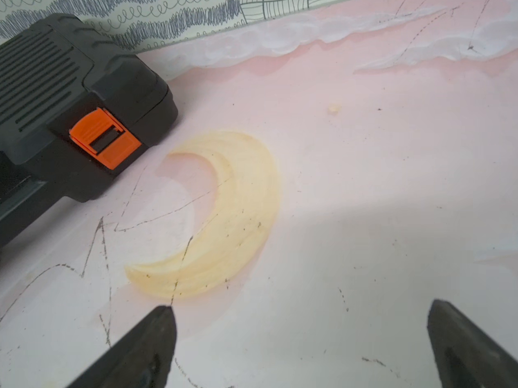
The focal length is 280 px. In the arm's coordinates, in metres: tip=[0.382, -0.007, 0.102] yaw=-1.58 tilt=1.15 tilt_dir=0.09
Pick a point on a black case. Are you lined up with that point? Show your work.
Black case: pixel (4, 161)
Where the gripper would land if it went straight down: (332, 351)
Error right in the picture ~ -0.267 m
Error up in the picture ~ 0.127 m
Picture right, in the arm's axes = (cos(yaw), sin(yaw)) = (cos(-1.58), sin(-1.58)) = (-0.009, -1.000)
Picture up, in the arm's axes = (-sin(yaw), cos(yaw)) = (1.000, -0.009)
Move = error right * picture right + error up * picture up = -0.267 * (-0.009, -1.000) + 0.127 * (1.000, -0.009) = (0.129, 0.266) m
Goal = tip + move = (0.382, -0.007) + (0.129, 0.266) = (0.511, 0.259) m
Length of the move = sqrt(0.129**2 + 0.266**2) = 0.296 m
Lined up (within 0.02 m)? 0.296 >= 0.02, so no
